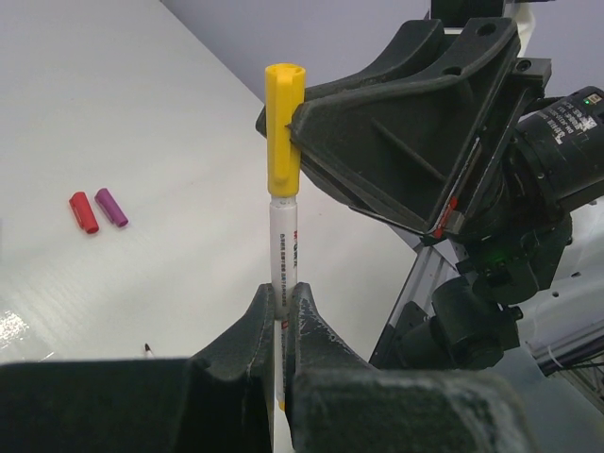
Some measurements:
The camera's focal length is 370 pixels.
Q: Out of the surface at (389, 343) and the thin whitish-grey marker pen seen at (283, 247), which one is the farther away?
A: The surface at (389, 343) is farther.
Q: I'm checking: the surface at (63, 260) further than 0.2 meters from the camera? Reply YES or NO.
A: YES
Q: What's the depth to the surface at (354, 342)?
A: The surface at (354, 342) sits about 43.4 centimeters away.
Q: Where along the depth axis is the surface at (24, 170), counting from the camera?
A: I'd estimate 32.9 centimeters.
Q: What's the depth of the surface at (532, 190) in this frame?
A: Approximately 22.9 centimeters.
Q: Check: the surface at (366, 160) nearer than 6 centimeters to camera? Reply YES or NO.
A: NO
